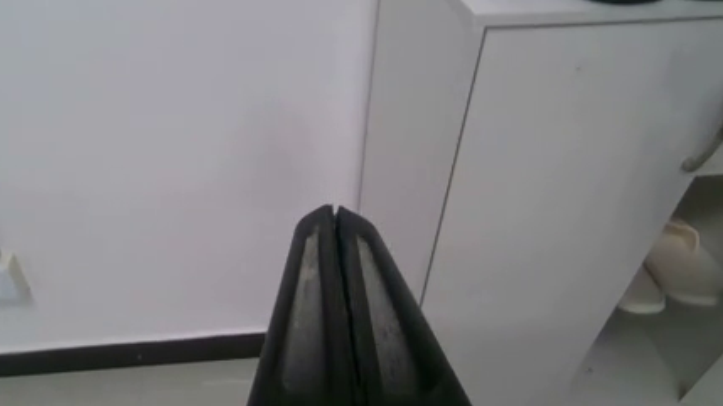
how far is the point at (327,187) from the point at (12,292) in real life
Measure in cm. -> 48.0
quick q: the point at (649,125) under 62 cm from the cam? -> Yes
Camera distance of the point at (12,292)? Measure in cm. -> 72.0
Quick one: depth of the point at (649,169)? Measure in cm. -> 50.9
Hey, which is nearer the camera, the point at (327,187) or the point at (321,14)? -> point at (321,14)
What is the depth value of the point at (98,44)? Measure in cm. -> 58.2
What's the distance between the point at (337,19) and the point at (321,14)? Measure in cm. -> 2.0
